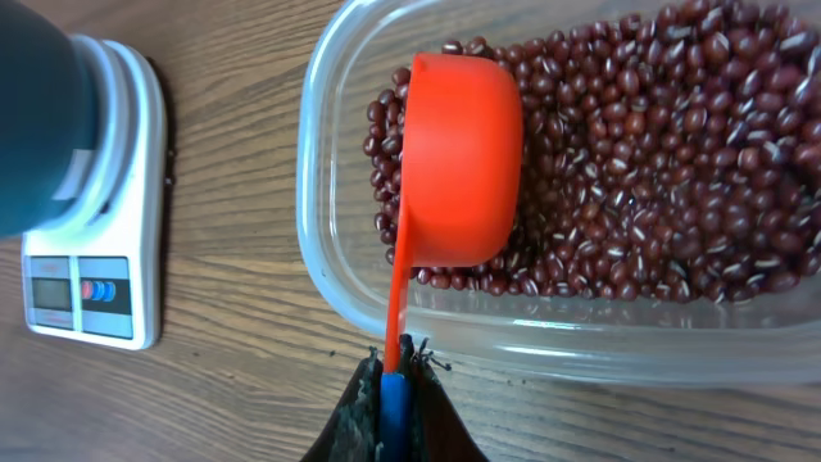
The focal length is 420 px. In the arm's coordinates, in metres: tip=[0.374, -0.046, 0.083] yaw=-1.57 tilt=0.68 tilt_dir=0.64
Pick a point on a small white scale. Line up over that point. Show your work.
Small white scale: pixel (93, 252)
Going straight down, the gripper lands at: (501, 331)
Error right in the image ≈ -0.281 m
Error up in the image ≈ 0.035 m
Image right, in the arm's axes = (cos(yaw), sin(yaw)) = (cos(-1.57), sin(-1.57)) = (0.001, -1.000)
Image up, in the arm's axes = (-sin(yaw), cos(yaw)) = (1.000, 0.001)
Move = error right * image right + error up * image up = -0.281 * (0.001, -1.000) + 0.035 * (1.000, 0.001) = (0.035, 0.281) m
Target = tip + move = (0.374, -0.046) + (0.035, 0.281) = (0.409, 0.235) m
Length of the move = sqrt(0.035^2 + 0.281^2) = 0.283 m
Lined up already (within 0.02 m)? 0.283 >= 0.02, so no
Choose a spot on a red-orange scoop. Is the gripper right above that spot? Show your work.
Red-orange scoop: pixel (463, 113)
Going straight down, the gripper lands at: (501, 331)
Error right in the image ≈ 0.013 m (measured in the arm's xy plane; from this camera angle, the point appears left of the landing spot)
Error up in the image ≈ 0.063 m
Image right, in the arm's axes = (cos(yaw), sin(yaw)) = (cos(-1.57), sin(-1.57)) = (0.001, -1.000)
Image up, in the arm's axes = (-sin(yaw), cos(yaw)) = (1.000, 0.001)
Move = error right * image right + error up * image up = 0.013 * (0.001, -1.000) + 0.063 * (1.000, 0.001) = (0.063, -0.013) m
Target = tip + move = (0.374, -0.046) + (0.063, -0.013) = (0.437, -0.059) m
Length of the move = sqrt(0.063^2 + (-0.013)^2) = 0.064 m
Lined up (within 0.02 m)? 0.064 >= 0.02, so no
